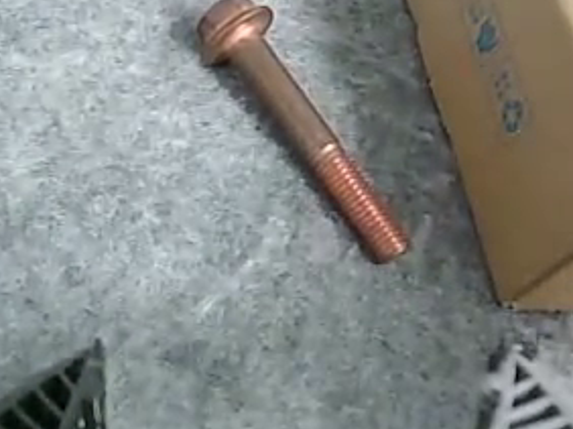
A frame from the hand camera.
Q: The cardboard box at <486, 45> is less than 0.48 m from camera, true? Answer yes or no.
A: yes
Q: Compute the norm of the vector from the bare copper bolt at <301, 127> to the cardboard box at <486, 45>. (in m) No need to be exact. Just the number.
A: 0.05
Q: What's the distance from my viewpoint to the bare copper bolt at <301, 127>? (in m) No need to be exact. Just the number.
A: 0.23
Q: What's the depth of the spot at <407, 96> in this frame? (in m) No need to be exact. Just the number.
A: 0.26
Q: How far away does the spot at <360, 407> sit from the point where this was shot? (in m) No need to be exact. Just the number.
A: 0.20
